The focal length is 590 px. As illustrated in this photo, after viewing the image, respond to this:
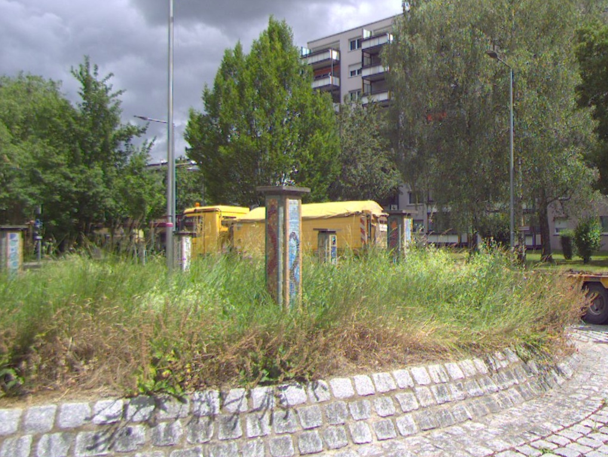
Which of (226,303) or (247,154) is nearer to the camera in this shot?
(226,303)

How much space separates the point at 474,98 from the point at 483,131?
3.04 m

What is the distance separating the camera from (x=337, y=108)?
172 ft

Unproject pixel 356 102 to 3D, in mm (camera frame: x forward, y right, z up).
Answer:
(63569, 5717, 13155)

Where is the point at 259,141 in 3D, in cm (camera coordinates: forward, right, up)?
(2309, -162, 322)

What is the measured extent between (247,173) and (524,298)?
64.5 ft

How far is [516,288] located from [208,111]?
20.4 meters

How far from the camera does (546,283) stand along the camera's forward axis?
680 centimetres

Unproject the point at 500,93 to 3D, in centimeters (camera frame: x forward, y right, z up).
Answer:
(2361, 818, 540)

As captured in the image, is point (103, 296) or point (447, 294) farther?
point (447, 294)

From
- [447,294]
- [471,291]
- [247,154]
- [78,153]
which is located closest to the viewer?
[471,291]

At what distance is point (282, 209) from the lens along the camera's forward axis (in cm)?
614

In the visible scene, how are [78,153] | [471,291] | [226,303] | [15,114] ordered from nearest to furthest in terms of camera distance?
[226,303] < [471,291] < [78,153] < [15,114]

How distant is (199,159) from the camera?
24.6 meters

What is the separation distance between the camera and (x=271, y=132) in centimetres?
2319

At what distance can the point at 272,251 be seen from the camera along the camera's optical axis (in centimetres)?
613

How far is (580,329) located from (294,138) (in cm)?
1943

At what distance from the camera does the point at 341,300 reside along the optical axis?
4.37m

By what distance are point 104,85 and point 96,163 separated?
20.3 feet

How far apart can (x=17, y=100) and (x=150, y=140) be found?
24.7m

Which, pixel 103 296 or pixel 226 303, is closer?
pixel 103 296

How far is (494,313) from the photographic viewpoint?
18.9 ft

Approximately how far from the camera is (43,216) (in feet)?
152
